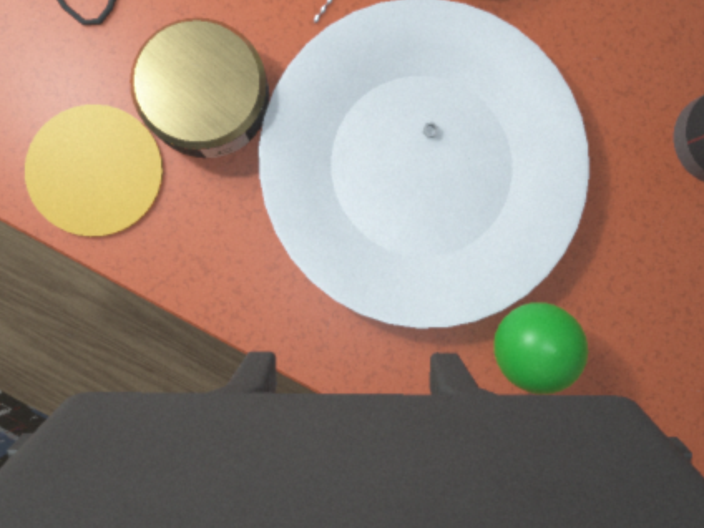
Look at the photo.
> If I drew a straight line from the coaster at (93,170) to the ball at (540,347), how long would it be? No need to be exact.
about 31cm
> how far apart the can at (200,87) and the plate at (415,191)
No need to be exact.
about 16cm
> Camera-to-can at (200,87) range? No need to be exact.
about 38cm
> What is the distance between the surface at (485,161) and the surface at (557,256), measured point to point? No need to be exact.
about 8cm
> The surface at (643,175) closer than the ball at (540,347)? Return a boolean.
false
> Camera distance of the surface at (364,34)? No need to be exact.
about 40cm
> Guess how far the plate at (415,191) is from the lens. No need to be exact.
about 41cm
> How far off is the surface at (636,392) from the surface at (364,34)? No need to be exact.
about 31cm
